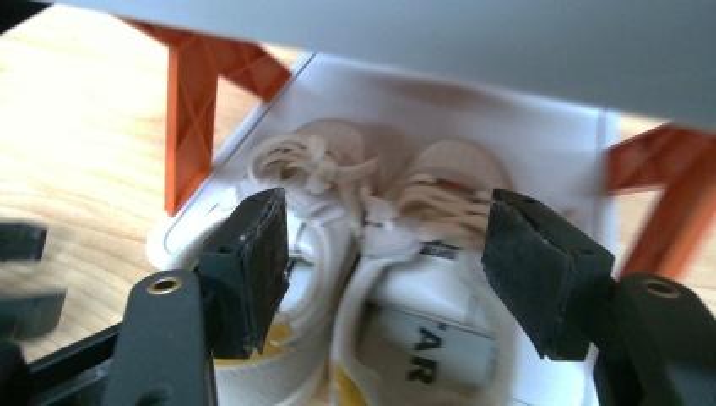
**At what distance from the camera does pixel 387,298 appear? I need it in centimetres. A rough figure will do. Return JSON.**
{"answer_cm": 18}

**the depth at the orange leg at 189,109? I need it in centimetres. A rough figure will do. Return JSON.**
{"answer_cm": 20}

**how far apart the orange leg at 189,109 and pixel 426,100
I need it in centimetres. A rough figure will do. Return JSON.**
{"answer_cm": 16}

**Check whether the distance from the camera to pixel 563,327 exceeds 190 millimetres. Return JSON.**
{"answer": false}

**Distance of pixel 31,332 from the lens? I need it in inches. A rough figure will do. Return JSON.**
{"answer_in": 6}

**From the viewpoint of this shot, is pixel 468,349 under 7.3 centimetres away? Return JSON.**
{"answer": false}

